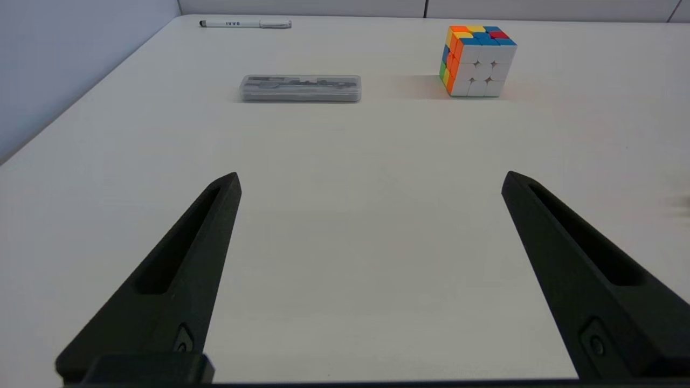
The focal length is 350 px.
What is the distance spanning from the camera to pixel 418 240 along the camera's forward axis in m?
0.225

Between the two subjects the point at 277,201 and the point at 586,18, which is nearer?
the point at 277,201

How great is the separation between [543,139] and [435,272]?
0.631 ft

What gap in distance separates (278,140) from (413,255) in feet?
0.536

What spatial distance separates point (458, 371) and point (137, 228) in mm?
214

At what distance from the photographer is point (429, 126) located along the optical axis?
33.0cm

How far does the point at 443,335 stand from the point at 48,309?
212 millimetres

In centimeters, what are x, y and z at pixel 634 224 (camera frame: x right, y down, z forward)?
(19.6, 1.8, 23.7)

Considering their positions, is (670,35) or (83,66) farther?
(670,35)

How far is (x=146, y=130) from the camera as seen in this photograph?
320 mm

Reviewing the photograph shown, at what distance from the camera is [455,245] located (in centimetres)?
22.3

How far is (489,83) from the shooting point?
0.363m

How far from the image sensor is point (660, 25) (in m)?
0.564

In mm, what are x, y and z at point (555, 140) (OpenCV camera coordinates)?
(187, -53, 314)

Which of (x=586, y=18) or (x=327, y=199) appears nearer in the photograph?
(x=327, y=199)

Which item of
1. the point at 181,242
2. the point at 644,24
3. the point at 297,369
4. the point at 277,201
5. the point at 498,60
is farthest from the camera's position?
the point at 644,24

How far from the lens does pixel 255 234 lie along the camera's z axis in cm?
22.8

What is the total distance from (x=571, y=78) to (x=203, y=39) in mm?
493

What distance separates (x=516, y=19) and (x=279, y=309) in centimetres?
61.5

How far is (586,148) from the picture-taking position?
12.03 inches

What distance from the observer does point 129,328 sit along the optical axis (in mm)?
64

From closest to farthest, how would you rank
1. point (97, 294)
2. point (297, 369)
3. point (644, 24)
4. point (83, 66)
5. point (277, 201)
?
point (297, 369), point (97, 294), point (277, 201), point (83, 66), point (644, 24)

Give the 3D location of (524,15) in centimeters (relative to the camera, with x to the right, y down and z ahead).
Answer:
(29.0, -30.4, 57.2)
